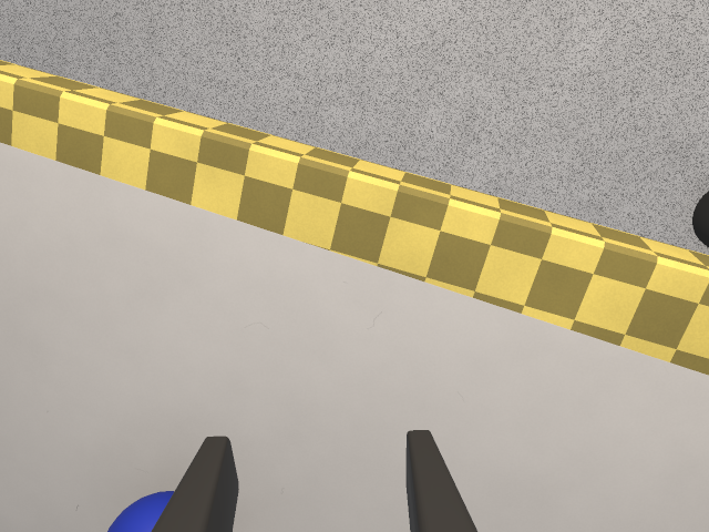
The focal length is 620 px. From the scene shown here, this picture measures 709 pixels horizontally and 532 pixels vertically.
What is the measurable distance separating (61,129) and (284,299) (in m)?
0.10

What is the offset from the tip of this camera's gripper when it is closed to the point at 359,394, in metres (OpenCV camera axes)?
(0.009, 0.010, 0.116)

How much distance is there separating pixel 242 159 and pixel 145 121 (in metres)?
0.04

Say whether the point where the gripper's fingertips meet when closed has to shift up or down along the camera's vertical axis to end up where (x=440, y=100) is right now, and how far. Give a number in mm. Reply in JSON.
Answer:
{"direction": "up", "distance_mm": 251}

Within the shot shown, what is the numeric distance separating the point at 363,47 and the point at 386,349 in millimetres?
621

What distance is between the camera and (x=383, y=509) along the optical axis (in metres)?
0.27

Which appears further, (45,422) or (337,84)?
(337,84)

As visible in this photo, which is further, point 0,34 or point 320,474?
point 0,34

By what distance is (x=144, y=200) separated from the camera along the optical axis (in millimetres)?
237

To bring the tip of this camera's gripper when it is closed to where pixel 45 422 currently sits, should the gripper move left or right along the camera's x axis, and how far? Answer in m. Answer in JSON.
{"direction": "left", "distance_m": 0.132}

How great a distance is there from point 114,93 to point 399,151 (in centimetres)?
59.2

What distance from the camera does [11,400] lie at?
27.9cm

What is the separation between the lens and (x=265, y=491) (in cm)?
27.2

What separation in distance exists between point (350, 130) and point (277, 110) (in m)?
0.10

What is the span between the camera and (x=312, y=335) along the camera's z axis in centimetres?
24.3

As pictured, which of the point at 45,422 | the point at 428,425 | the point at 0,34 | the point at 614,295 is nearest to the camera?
the point at 614,295

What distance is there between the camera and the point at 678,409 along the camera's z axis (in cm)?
22.8

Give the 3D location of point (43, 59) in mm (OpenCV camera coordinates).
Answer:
(-427, -284, 854)

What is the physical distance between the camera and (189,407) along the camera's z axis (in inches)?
10.40

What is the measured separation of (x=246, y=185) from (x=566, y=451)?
160mm

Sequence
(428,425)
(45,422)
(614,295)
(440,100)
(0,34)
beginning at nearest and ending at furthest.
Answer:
(614,295)
(428,425)
(45,422)
(440,100)
(0,34)

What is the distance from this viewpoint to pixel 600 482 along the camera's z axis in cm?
24.3

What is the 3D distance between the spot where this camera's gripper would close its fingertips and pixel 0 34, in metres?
0.94

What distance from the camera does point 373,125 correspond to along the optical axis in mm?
809

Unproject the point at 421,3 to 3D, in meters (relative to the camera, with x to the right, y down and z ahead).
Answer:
(0.081, -0.318, 0.753)

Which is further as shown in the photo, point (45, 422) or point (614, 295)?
point (45, 422)

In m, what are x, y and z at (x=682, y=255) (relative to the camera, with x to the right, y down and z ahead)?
(0.119, -0.004, 0.225)
